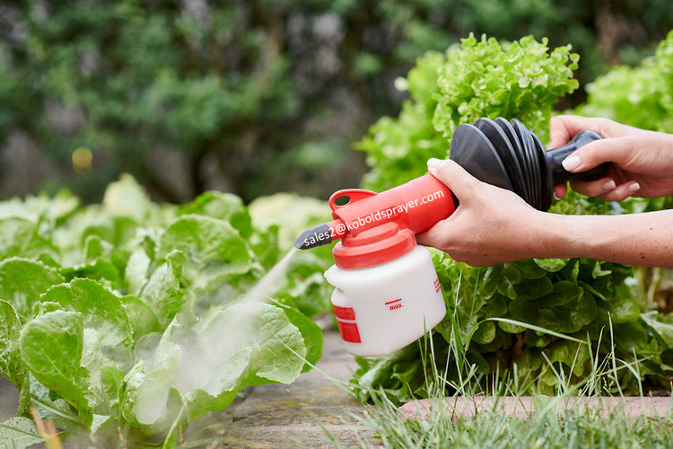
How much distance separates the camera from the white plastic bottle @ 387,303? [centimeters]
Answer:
79.5 cm
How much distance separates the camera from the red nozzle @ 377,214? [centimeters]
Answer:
81.9 cm
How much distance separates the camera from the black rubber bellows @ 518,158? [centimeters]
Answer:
82.8 cm
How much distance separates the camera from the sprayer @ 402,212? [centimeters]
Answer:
82.5 cm
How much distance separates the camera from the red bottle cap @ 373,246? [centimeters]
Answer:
80.1 cm
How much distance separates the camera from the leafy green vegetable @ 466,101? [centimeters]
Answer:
97.6 cm
